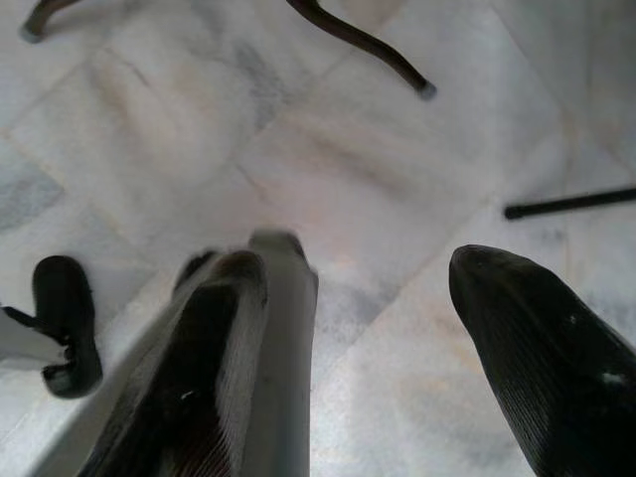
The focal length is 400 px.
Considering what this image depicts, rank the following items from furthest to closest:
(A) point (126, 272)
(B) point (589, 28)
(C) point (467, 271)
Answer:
1. (B) point (589, 28)
2. (A) point (126, 272)
3. (C) point (467, 271)

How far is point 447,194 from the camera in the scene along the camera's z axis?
639mm

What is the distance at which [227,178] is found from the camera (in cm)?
61.6

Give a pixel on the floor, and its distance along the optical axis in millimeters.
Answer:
(328,148), 633 millimeters

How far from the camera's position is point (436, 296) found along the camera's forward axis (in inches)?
24.32

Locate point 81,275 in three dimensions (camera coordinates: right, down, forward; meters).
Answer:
(-0.345, 0.057, 0.577)

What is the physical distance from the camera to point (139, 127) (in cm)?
61.7

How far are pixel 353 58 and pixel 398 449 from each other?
61.4cm

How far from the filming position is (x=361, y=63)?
0.654 metres

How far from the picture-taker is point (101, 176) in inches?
23.77

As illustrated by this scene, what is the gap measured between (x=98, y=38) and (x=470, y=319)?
742mm

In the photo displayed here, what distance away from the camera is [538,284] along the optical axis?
0.236ft

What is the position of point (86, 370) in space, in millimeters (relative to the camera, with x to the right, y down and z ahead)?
(-323, 185, 553)

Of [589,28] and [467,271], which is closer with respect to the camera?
[467,271]

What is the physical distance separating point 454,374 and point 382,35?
0.557 m

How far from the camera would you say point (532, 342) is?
0.214ft

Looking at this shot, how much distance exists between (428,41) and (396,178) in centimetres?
24.7

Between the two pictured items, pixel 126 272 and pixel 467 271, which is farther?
pixel 126 272
